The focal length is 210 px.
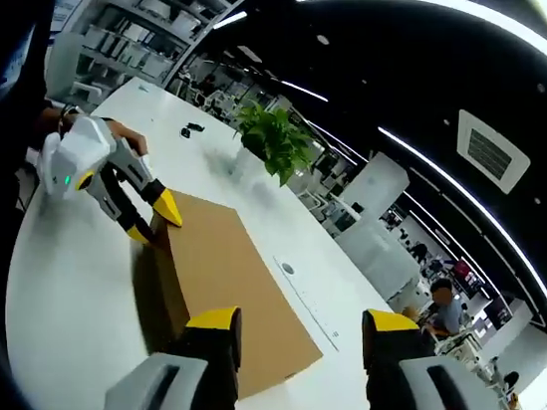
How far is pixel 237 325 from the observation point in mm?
93

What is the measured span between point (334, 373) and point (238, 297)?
11.29 inches

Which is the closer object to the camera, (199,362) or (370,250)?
(199,362)

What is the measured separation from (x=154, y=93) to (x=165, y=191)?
1288mm

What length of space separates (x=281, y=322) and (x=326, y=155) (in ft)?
16.288

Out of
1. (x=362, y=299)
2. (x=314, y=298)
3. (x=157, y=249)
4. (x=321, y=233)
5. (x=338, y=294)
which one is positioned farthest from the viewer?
(x=321, y=233)

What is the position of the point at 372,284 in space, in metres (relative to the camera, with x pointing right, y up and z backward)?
(0.528, -0.427, -0.983)

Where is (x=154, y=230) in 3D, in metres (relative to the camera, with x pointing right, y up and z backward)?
(-0.176, -0.035, -0.273)

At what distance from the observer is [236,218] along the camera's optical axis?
1.256 feet

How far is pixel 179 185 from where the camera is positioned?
20.43 inches

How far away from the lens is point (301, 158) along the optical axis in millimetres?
790

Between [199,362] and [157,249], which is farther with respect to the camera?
[157,249]

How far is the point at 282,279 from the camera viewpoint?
1.610 ft

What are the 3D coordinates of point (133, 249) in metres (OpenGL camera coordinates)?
(-0.227, -0.066, -0.275)

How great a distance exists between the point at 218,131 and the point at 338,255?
107.7 centimetres

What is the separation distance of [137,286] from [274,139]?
2.170ft

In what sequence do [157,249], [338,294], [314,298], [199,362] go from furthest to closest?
[338,294] → [314,298] → [157,249] → [199,362]

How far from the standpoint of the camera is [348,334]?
0.446m

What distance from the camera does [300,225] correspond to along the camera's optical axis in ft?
2.986

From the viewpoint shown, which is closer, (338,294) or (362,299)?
(338,294)

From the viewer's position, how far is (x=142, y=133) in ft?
1.904

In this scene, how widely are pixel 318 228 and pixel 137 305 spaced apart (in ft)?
3.063

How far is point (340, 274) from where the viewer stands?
0.755 metres
